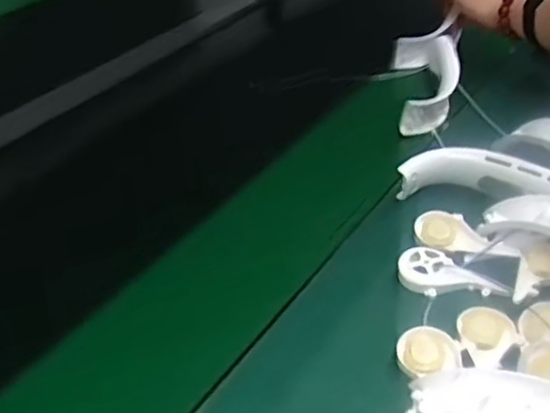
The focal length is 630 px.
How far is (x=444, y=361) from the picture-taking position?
461mm

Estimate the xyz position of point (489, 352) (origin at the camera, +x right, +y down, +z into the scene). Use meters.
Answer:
(0.164, 0.112, 0.472)

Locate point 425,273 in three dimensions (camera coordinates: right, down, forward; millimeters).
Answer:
(128, 57, 527)

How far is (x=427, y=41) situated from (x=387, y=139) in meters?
0.179

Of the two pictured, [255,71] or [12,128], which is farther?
[255,71]

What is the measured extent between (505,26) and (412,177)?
29.8 cm

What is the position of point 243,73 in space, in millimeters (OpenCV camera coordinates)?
(-91, -386, 1853)

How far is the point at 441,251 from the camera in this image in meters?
0.543

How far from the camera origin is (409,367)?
46.1 cm

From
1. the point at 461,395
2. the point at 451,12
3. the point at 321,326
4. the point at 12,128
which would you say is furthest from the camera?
the point at 451,12

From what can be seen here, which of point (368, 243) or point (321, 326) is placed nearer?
point (321, 326)

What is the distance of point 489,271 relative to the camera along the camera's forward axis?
52.8 cm

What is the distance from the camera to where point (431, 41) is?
84.4 centimetres

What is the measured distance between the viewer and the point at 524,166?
0.578 metres

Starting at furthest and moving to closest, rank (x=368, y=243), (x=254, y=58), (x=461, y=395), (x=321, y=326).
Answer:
(x=254, y=58), (x=368, y=243), (x=321, y=326), (x=461, y=395)

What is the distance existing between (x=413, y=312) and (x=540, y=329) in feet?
0.324

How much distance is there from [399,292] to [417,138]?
0.852 feet

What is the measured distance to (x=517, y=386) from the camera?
0.406 meters

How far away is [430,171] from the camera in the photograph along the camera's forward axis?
0.607 m

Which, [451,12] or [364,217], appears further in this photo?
[451,12]

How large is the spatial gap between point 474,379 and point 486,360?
5.6 cm

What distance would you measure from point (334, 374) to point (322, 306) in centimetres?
6.9

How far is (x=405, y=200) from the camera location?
624 millimetres
